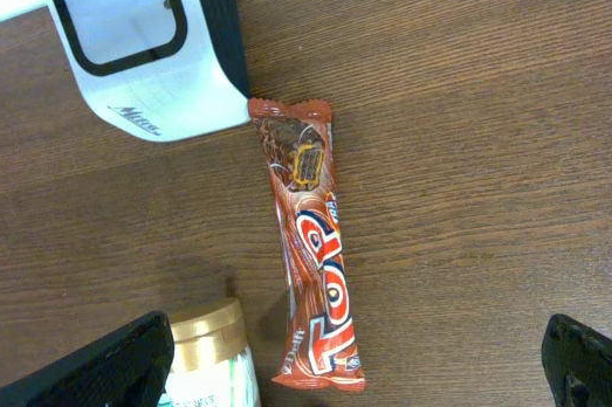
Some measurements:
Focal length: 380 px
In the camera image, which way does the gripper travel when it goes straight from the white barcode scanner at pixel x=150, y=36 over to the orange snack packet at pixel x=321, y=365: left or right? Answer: Right.
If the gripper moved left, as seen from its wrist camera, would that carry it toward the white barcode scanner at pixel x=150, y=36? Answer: Yes.
